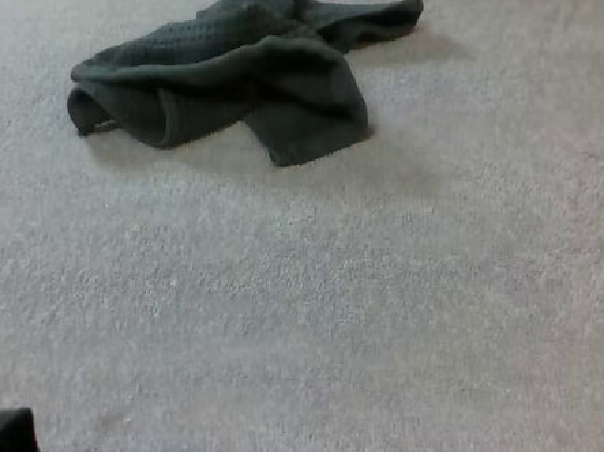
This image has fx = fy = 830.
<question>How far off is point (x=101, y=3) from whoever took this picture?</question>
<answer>0.666 metres</answer>
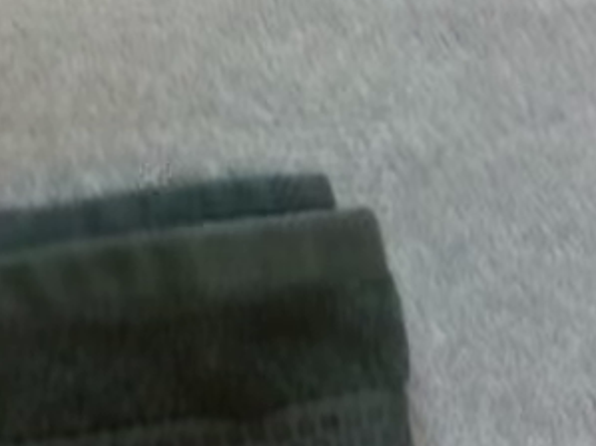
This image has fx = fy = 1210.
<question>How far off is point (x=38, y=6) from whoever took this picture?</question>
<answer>0.361 metres</answer>
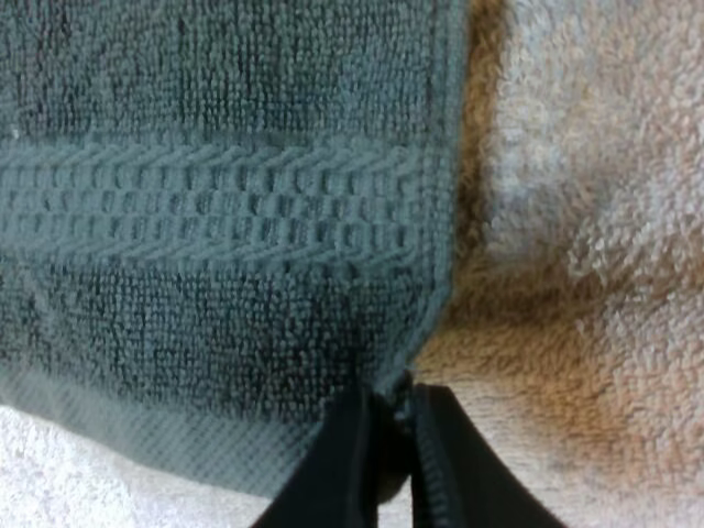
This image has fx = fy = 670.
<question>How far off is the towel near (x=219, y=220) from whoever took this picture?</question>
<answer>0.137 metres</answer>
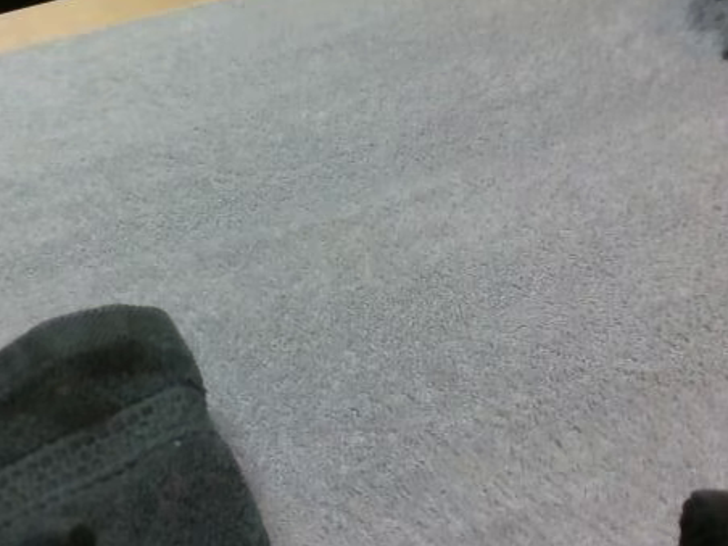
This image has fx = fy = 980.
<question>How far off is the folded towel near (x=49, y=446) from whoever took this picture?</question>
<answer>0.356 metres</answer>
